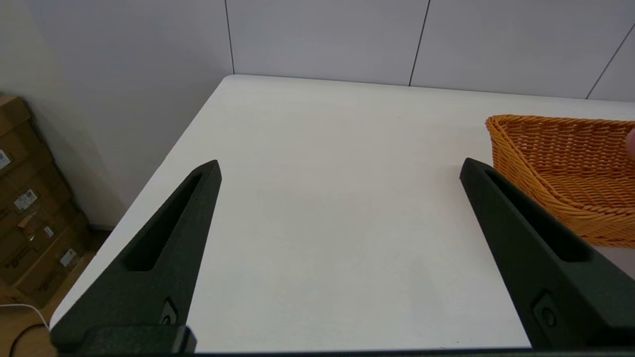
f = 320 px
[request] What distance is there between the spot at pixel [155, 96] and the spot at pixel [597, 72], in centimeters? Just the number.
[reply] 91
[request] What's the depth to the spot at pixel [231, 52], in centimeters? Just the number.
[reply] 61
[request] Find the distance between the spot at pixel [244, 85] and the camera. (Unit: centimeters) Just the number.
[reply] 61
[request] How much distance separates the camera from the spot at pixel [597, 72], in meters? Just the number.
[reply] 0.65
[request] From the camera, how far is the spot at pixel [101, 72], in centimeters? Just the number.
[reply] 62
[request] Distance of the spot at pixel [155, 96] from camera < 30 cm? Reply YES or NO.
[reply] NO.
